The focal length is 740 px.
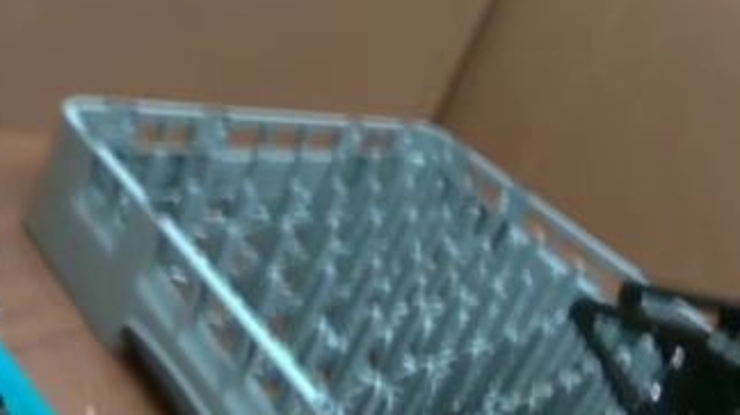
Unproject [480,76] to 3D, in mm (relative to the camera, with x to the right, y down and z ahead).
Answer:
(167, -200, 1117)

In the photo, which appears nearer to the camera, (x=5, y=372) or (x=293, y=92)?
(x=5, y=372)

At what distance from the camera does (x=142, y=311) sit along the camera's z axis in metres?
0.483

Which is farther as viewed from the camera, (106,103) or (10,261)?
(106,103)

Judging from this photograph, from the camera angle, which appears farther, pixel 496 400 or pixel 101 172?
pixel 496 400

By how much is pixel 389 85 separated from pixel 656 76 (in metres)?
0.356

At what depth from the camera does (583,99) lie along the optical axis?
1024 millimetres

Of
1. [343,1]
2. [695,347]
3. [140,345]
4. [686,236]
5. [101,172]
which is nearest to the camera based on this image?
[695,347]

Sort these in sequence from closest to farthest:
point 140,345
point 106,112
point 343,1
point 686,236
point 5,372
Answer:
1. point 5,372
2. point 140,345
3. point 106,112
4. point 343,1
5. point 686,236

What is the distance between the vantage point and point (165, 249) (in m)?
0.480

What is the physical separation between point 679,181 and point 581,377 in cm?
45.8

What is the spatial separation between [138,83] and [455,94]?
21.06 inches

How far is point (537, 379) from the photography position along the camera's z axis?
0.650m

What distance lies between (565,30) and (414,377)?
0.664 m

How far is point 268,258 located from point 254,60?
0.288 metres

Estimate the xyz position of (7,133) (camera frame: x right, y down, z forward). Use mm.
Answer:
(-342, -71, 696)

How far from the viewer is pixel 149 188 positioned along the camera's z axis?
0.638 metres

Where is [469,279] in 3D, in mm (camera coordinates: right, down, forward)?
(101, 72, 760)

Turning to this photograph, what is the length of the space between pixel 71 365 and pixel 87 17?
35.2cm

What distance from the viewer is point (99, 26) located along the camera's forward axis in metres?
0.696

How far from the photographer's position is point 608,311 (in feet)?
1.302

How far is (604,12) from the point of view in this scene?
0.997 m

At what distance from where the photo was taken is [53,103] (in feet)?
2.338
